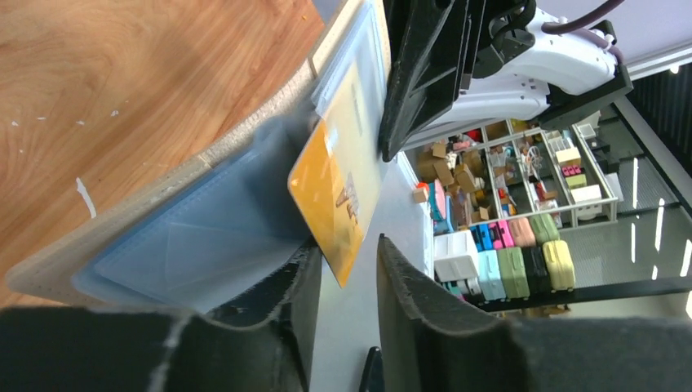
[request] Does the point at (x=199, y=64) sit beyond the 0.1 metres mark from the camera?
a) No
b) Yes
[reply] b
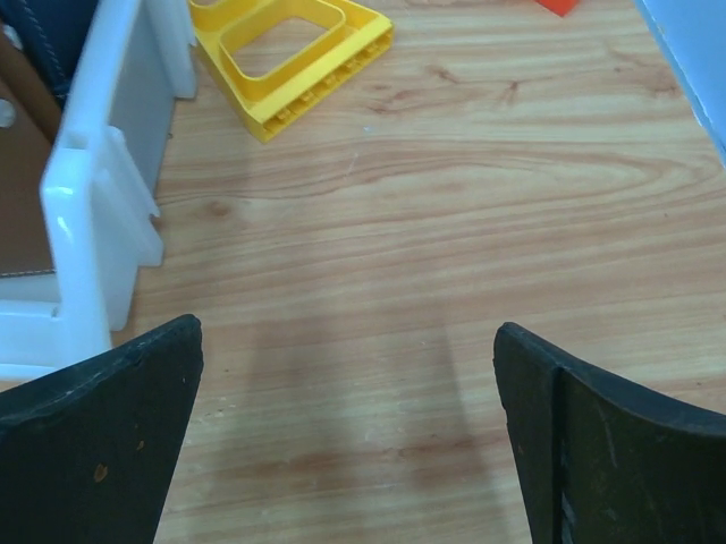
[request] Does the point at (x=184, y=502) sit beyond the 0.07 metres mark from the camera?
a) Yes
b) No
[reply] a
